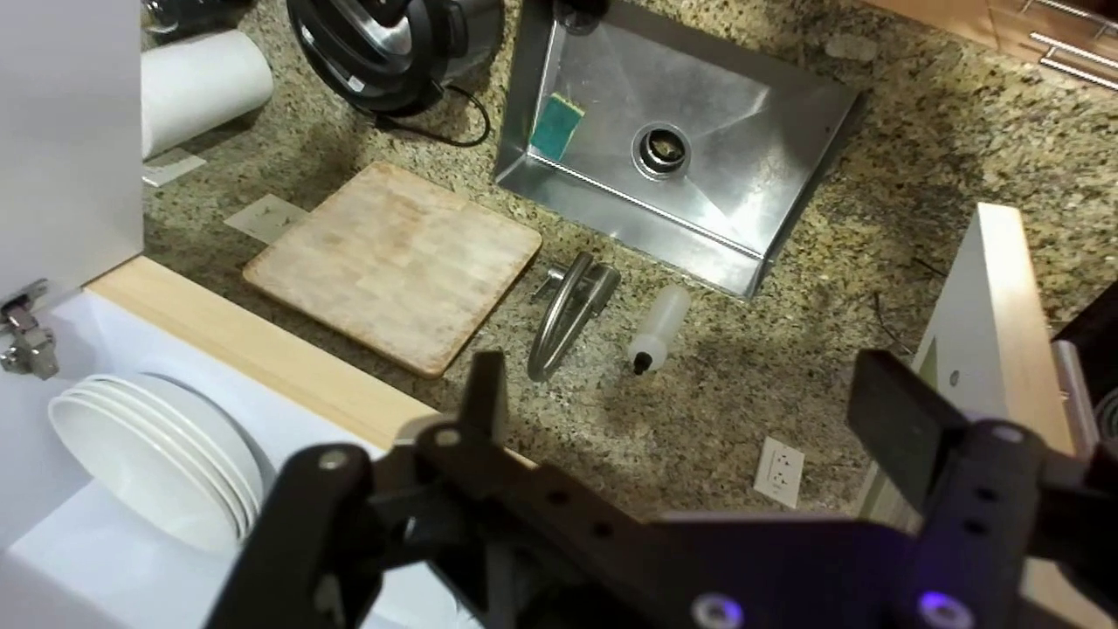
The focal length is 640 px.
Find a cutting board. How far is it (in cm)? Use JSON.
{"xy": [397, 265], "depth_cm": 109.8}
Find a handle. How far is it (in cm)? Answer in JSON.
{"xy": [1080, 72], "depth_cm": 75.5}
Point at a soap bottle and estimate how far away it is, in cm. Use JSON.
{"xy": [661, 321], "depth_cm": 108.2}
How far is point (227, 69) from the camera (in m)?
1.19
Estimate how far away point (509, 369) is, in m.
1.04
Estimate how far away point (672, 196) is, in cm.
123.1
